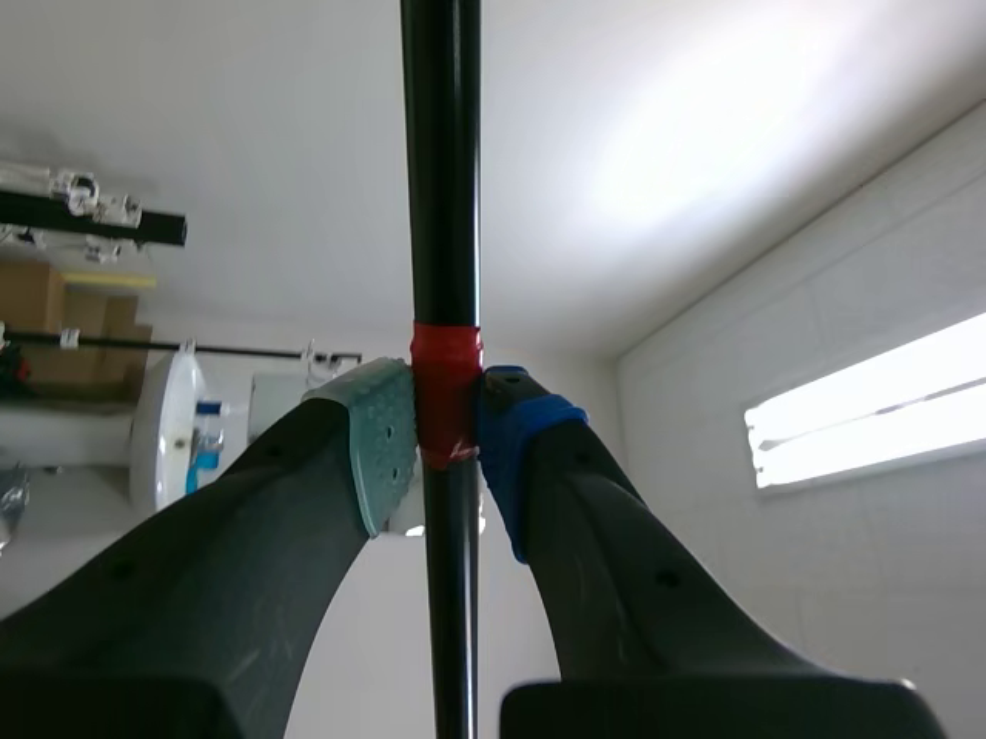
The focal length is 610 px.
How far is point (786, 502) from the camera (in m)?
1.900
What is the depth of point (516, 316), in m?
2.436
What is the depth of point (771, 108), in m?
1.416
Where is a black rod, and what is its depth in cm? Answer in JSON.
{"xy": [439, 185], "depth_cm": 10.6}
